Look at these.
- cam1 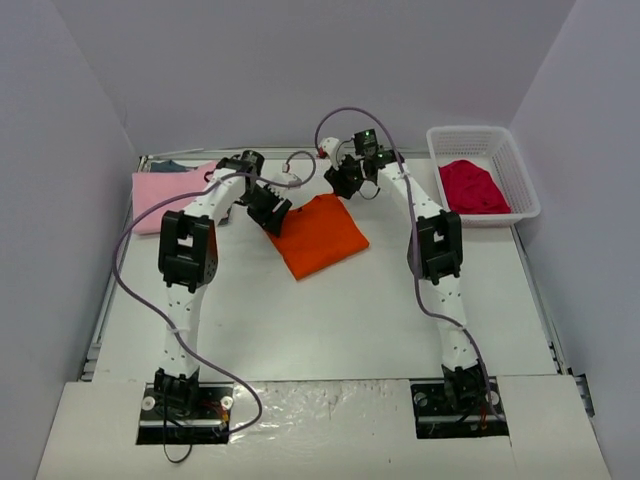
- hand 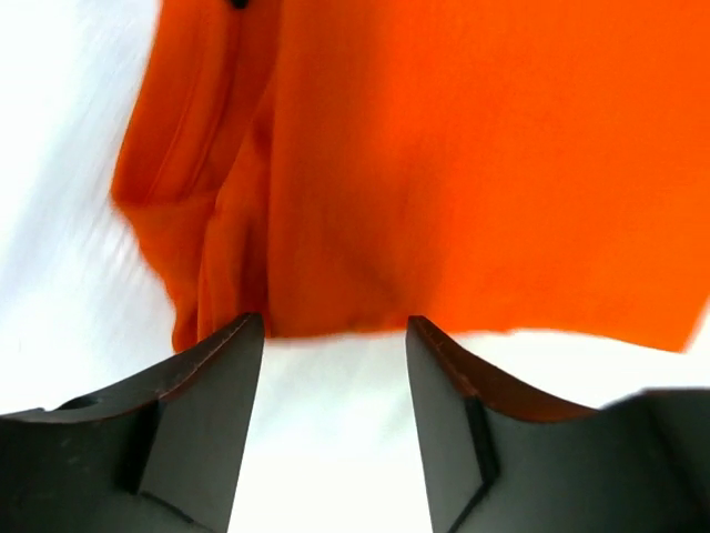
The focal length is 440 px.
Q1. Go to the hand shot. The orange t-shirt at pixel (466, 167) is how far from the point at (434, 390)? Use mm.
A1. 80

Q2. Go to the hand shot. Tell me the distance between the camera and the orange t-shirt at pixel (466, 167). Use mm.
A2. 147

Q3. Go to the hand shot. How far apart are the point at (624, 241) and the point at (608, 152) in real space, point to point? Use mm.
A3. 36

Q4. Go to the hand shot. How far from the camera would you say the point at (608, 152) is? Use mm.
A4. 155

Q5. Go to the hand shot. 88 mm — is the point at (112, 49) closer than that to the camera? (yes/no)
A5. no

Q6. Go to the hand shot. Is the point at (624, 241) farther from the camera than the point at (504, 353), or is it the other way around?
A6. point at (504, 353)

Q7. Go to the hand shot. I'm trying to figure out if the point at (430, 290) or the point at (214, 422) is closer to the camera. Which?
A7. point at (214, 422)

